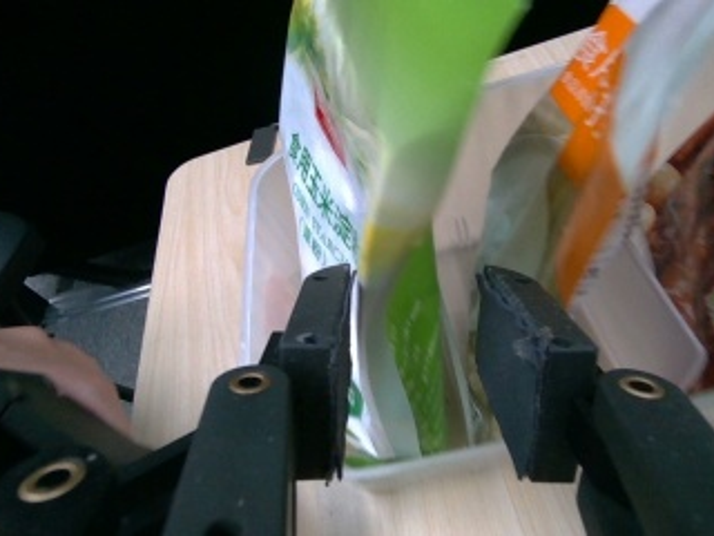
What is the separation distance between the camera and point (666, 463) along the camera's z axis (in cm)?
5.4

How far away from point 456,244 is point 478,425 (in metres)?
0.127

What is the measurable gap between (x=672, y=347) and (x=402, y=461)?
12.7 centimetres

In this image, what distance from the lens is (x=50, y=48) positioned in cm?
74.6

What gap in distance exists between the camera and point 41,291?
129.7cm

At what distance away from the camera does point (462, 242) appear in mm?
283

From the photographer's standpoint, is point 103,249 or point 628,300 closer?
point 628,300

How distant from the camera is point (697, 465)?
0.176 ft

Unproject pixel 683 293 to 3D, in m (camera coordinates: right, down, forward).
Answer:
(0.139, 0.011, 0.202)

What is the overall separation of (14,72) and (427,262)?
873 mm

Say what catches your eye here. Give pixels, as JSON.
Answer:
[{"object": "green pouch", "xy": [387, 224]}]

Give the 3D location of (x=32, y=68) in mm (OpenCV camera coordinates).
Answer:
(-510, -314, 766)

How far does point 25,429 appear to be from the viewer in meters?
0.131

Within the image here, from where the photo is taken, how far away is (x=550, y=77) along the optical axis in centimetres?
21.9

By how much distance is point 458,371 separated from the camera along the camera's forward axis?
196 mm

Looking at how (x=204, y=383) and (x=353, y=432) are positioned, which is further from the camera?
(x=204, y=383)

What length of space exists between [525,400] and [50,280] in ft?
4.944

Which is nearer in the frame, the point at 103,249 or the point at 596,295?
the point at 596,295
